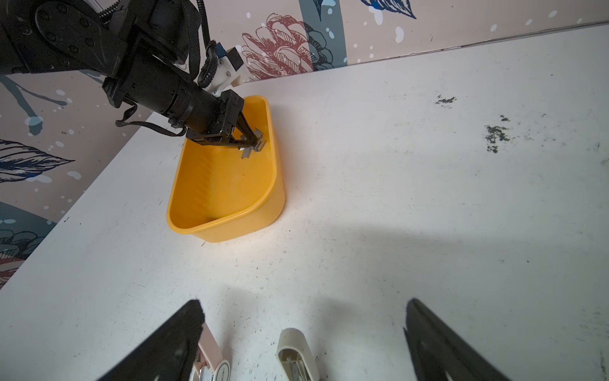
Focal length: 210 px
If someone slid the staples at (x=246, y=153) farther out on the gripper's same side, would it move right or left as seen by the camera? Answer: Left.
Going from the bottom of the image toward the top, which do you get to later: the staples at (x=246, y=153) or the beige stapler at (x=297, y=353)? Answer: The staples.
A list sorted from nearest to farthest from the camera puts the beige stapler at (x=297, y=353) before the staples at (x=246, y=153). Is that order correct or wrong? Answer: Correct.
